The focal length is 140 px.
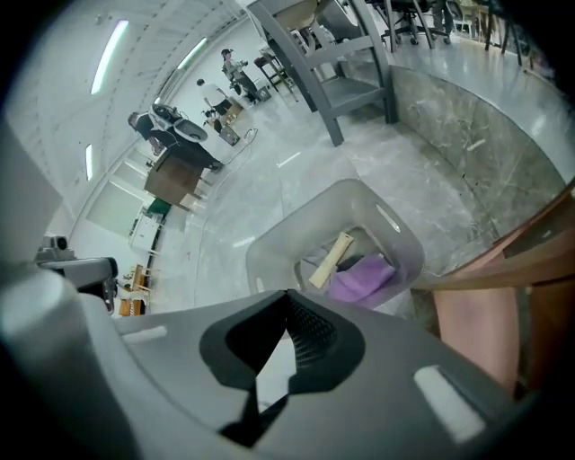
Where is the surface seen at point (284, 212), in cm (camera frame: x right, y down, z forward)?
(-1.2, -6.0, 71.1)

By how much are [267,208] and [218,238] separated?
1.654ft

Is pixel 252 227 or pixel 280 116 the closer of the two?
pixel 252 227

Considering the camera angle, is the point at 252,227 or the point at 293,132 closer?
the point at 252,227

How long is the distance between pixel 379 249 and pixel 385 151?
46.4 centimetres

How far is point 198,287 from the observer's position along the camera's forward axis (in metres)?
0.933

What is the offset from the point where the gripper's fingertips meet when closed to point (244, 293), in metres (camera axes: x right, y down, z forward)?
(-0.213, 0.314, 0.546)

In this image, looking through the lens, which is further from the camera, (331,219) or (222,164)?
(222,164)

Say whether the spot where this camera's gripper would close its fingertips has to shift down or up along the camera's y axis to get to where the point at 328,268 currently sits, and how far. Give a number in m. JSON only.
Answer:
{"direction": "down", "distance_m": 0.105}

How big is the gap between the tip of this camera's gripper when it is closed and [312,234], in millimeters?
365

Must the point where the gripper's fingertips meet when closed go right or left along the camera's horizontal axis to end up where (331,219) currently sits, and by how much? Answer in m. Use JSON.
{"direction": "right", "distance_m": 0.150}

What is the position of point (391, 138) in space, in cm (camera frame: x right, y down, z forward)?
(52.1, -42.4, 51.0)

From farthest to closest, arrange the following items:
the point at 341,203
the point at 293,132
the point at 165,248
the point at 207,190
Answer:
the point at 165,248
the point at 207,190
the point at 293,132
the point at 341,203

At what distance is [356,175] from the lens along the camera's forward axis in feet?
1.830

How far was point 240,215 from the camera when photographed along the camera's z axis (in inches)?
37.00

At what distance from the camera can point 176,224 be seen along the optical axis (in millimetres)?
2177

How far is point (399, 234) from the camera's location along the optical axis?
0.250 meters

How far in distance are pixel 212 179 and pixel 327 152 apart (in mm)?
1671

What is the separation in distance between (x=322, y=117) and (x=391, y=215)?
59.3 centimetres

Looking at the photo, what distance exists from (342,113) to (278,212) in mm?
605

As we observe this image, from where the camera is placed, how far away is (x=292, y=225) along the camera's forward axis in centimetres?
39.6

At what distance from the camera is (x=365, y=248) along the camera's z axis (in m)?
0.435

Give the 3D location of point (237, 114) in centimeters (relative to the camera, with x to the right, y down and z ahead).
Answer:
(-156.9, -350.3, 351.4)

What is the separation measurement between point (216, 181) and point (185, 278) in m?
1.195

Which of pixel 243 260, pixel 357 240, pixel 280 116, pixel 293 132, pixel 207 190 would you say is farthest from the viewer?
pixel 207 190

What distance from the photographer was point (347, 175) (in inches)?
22.97

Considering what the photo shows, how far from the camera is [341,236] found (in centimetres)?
48.1
